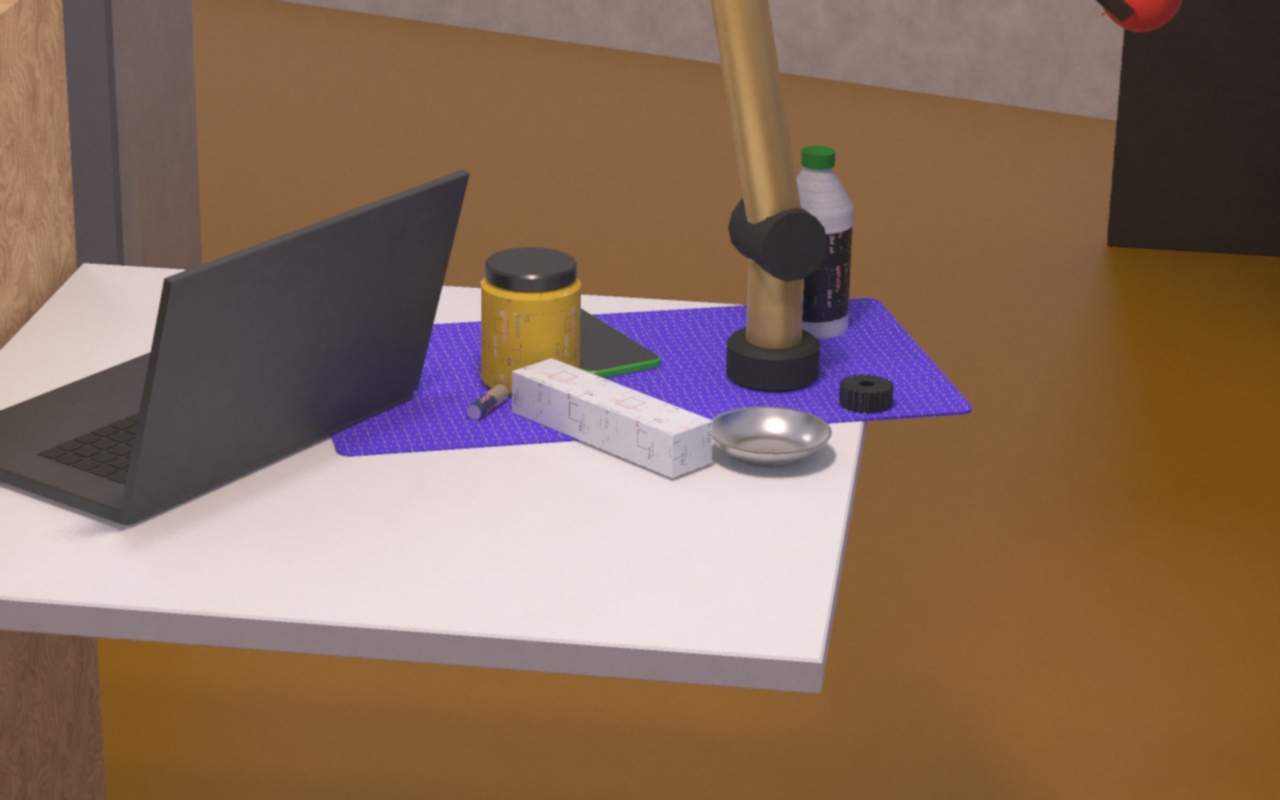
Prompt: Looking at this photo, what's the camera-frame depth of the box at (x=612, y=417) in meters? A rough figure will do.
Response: That's 2.4 metres.

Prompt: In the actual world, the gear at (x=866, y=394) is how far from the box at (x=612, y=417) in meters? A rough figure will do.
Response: roughly 0.2 metres

